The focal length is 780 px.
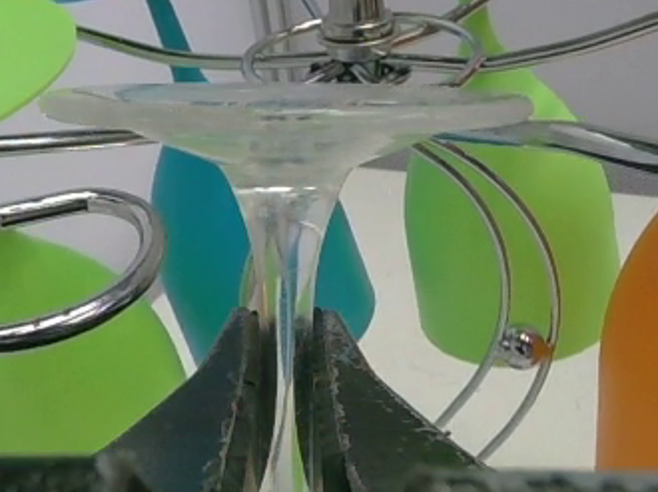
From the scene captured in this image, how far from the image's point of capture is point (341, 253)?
0.30m

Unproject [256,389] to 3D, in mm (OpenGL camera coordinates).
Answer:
(-11, -21, -115)

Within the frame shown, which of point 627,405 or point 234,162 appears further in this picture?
point 627,405

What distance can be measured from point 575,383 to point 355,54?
16.11 inches

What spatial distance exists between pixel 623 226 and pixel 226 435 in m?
0.65

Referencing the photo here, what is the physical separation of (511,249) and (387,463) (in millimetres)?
194

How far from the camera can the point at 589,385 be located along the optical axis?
0.53 metres

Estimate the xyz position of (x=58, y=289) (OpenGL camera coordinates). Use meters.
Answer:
(-0.075, -0.012, -0.215)

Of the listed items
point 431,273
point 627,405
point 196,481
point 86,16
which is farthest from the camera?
point 86,16

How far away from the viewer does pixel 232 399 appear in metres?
0.10

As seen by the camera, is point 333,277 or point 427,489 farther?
point 333,277

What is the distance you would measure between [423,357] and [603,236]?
29.6 centimetres

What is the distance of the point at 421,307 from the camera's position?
317mm

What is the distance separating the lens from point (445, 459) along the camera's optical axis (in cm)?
8.1

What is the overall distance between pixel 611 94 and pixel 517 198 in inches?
20.84

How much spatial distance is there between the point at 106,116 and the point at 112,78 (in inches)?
21.84

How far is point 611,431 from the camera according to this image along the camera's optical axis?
227 mm

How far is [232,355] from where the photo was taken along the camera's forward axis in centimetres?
11.6

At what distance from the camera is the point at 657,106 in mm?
712

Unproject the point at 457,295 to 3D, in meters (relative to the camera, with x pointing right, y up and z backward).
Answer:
(0.048, -0.019, -0.295)

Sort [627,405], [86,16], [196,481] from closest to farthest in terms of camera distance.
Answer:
[196,481] < [627,405] < [86,16]

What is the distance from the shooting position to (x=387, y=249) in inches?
27.40

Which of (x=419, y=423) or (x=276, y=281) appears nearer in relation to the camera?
(x=419, y=423)
